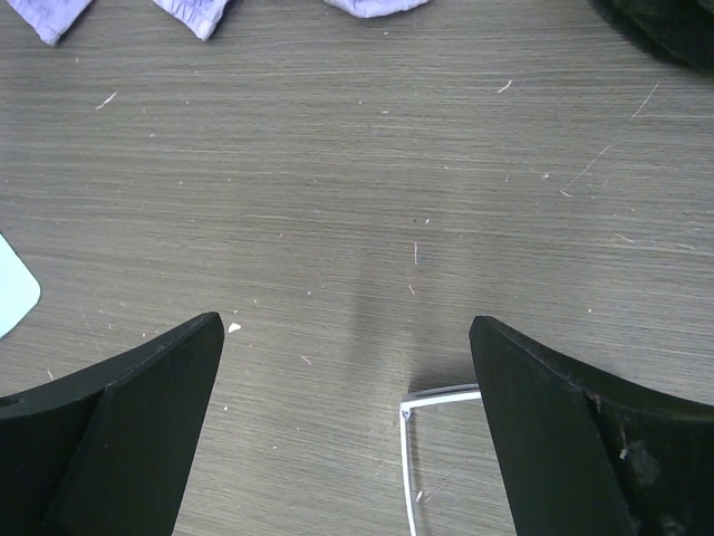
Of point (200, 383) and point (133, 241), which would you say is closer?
point (200, 383)

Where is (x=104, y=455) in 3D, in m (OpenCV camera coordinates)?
(-0.046, 0.034, 0.081)

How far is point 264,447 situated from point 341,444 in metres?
0.061

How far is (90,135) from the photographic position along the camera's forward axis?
0.393 meters

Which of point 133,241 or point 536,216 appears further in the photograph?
point 133,241

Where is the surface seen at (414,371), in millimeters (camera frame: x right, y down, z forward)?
(45, 70, 312)

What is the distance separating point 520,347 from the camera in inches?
4.28

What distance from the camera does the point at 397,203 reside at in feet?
1.066

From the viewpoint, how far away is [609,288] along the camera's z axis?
28.8 cm

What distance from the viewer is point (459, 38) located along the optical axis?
12.79 inches

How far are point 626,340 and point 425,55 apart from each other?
0.809 ft

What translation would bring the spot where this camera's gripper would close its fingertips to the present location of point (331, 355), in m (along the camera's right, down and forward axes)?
(-0.012, 0.044, 0.177)

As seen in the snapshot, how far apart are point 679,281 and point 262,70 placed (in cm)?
34.2

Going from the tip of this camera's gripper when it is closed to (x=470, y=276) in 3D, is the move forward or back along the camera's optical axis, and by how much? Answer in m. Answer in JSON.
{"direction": "forward", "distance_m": 0.160}

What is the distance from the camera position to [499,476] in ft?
0.962

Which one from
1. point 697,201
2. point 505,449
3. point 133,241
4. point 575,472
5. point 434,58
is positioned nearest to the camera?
point 575,472

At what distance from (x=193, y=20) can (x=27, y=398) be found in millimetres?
373

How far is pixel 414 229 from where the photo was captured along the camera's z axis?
1.052 ft

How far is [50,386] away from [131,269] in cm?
31.3

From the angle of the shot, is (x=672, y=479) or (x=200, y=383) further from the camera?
(x=200, y=383)

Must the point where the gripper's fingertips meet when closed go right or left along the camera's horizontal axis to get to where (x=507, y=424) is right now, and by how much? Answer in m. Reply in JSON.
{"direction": "right", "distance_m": 0.044}

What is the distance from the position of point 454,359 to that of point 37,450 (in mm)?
272

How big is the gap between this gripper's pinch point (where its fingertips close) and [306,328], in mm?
188

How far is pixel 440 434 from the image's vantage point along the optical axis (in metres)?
0.304

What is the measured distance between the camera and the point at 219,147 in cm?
36.2

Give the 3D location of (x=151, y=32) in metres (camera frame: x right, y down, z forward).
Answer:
(-0.179, -0.214, 0.388)

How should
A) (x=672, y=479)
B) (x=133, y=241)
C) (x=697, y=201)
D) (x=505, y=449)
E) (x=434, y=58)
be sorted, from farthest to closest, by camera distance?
(x=133, y=241), (x=434, y=58), (x=697, y=201), (x=505, y=449), (x=672, y=479)
